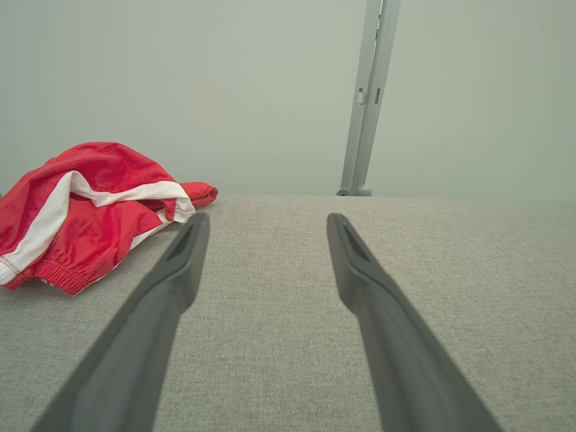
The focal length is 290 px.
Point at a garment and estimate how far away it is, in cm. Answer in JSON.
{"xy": [80, 216], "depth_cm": 29.6}
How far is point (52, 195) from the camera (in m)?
0.283
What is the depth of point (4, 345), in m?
0.227
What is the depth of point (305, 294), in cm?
27.3
